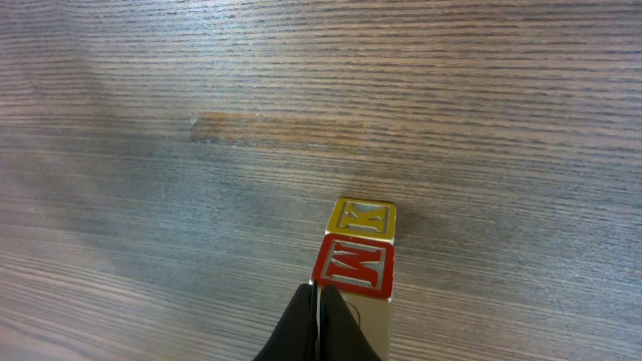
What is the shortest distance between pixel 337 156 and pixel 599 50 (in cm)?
10.7

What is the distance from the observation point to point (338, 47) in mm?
137

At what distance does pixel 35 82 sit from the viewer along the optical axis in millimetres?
186

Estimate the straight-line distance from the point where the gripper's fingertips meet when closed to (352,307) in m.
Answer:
0.02

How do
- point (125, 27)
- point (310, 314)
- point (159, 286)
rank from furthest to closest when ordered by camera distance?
point (159, 286) > point (125, 27) > point (310, 314)

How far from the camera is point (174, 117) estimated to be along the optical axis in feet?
0.57

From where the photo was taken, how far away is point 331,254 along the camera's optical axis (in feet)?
0.41

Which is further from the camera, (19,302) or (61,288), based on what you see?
(19,302)

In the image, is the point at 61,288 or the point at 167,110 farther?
the point at 61,288

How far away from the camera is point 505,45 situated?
0.12 metres

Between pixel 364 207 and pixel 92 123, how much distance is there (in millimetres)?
164

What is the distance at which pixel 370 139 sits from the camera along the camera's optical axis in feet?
0.49

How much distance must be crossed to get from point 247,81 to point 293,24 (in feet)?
0.11

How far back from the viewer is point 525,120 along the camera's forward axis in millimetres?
131

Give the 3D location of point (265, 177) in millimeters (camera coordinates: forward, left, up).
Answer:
(175, 28, 1)

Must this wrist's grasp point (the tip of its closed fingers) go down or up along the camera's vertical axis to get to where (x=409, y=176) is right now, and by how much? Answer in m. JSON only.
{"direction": "up", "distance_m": 0.036}

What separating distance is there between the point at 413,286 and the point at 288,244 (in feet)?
0.25

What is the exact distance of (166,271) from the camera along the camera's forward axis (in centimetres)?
23.3

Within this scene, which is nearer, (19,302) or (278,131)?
(278,131)

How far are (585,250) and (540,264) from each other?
0.02m

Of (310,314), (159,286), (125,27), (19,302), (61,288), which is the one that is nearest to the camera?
(310,314)

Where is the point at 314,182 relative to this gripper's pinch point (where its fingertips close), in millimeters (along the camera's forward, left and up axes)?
(74, 2, 34)

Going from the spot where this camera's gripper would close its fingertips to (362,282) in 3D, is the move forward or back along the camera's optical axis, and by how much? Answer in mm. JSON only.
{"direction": "forward", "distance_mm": 18}

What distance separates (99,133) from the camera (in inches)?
7.52

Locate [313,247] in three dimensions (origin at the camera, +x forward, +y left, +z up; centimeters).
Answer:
(18.8, 0.3, -3.9)

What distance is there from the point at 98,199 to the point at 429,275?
0.706 feet

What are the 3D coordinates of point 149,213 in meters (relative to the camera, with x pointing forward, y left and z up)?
(0.210, 0.109, -0.022)
